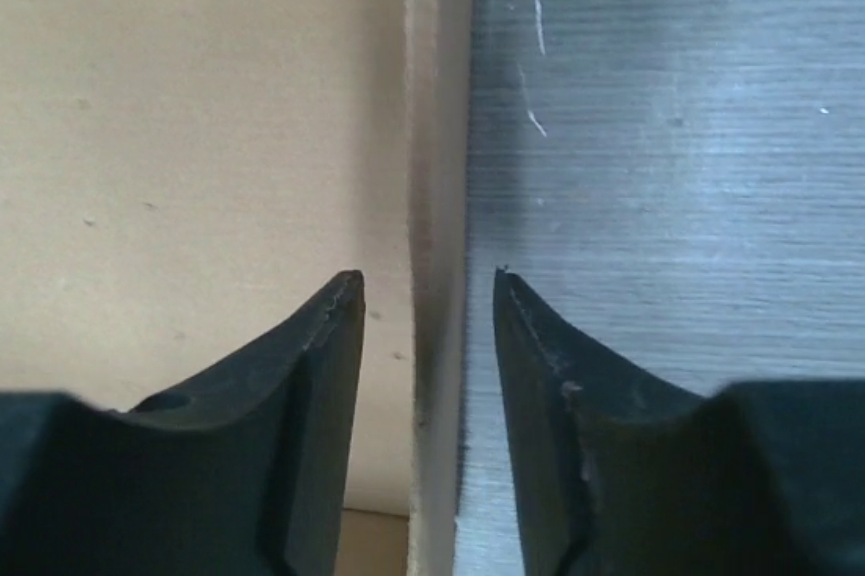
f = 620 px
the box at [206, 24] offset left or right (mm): 60 left
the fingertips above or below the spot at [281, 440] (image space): above
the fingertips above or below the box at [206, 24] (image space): below
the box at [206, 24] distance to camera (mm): 168
